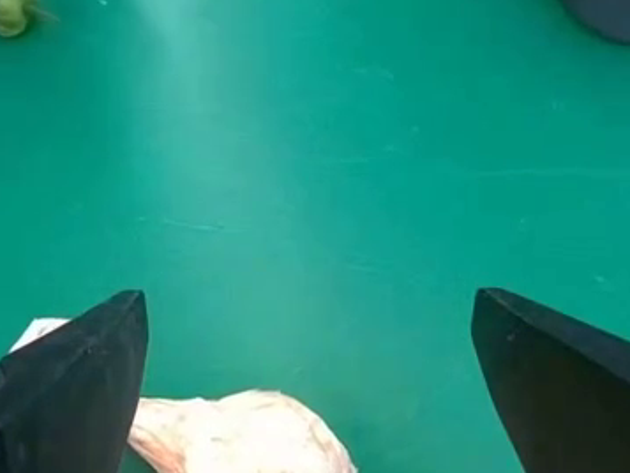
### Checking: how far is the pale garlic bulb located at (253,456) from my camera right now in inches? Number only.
5.4

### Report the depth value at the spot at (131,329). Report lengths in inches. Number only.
3.6

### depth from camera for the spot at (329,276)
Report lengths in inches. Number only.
7.8

